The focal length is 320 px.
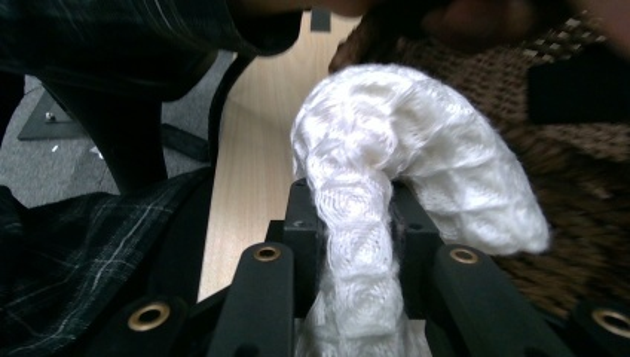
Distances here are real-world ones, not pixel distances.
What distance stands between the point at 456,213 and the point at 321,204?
4.0 cm

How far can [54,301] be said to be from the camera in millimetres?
209

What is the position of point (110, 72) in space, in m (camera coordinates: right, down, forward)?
(-0.135, -0.070, 0.212)

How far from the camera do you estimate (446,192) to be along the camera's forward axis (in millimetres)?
91

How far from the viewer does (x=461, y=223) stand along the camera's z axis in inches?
3.58

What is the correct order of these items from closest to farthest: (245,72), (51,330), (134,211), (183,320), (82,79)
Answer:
(183,320), (51,330), (82,79), (134,211), (245,72)

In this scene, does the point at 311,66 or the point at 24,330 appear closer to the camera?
the point at 24,330

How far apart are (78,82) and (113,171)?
7.15 inches

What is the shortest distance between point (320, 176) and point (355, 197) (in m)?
0.011

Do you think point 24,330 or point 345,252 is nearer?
point 345,252

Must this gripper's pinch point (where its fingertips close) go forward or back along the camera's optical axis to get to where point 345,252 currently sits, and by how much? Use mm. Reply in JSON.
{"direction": "back", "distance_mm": 41}

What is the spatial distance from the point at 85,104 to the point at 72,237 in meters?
0.112

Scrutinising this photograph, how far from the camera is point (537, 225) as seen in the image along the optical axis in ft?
0.282

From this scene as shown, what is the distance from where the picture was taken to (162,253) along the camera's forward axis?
23.7 centimetres

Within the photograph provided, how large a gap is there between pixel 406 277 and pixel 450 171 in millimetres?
31

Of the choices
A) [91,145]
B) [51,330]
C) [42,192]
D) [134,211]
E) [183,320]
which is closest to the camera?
[183,320]

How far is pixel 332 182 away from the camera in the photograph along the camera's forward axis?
0.260 feet

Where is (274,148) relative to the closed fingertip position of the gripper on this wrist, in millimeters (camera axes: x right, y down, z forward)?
(-38, -29, 124)

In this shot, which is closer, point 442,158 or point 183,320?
point 183,320

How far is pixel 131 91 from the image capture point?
0.222 metres

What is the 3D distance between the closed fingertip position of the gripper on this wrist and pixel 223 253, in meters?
0.107

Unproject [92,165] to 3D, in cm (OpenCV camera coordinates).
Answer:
(-69.8, -3.9, 101.0)

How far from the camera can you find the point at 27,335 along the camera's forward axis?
0.612 feet

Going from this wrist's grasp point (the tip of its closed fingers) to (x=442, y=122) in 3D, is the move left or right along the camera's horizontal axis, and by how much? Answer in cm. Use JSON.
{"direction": "right", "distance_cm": 2.3}

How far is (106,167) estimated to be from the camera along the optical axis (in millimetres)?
1007

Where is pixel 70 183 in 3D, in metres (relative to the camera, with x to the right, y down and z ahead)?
(-0.740, 0.016, 0.972)

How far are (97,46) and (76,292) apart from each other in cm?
15.3
